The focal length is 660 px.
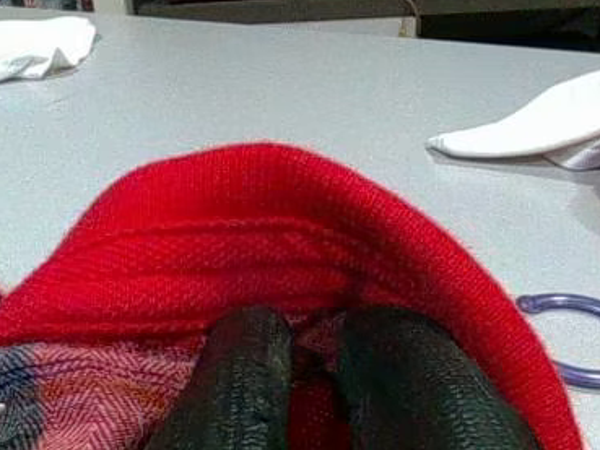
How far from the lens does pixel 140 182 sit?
0.330ft

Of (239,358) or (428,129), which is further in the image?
(428,129)

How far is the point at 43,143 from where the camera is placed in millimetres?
449

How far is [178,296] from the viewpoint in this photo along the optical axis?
98 millimetres

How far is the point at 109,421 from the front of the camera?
8.1 centimetres

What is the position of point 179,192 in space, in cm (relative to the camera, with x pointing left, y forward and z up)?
(1.8, 10.0, 0.5)

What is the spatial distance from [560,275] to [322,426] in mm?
225

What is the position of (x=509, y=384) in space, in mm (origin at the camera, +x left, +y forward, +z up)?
(-27, 84, -20)

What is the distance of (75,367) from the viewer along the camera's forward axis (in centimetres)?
8.8

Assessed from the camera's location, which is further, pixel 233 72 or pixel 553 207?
pixel 233 72

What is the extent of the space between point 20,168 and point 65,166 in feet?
0.097

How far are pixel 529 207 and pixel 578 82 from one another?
148 millimetres

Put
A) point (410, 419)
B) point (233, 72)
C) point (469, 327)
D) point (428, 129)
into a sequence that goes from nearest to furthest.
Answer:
point (410, 419) → point (469, 327) → point (428, 129) → point (233, 72)

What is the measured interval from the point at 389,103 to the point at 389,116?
0.028 meters

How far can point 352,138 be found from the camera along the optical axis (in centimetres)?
44.2

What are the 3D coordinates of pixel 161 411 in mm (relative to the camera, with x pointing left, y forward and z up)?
(19, 87, -25)

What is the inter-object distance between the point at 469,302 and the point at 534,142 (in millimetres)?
334

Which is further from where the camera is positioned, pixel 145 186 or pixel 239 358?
pixel 145 186

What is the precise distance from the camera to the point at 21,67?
23.12 inches

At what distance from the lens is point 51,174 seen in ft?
1.312

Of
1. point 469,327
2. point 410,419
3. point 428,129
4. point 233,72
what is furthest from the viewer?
point 233,72

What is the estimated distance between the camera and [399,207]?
0.308 feet

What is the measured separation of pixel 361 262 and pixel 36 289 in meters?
0.048
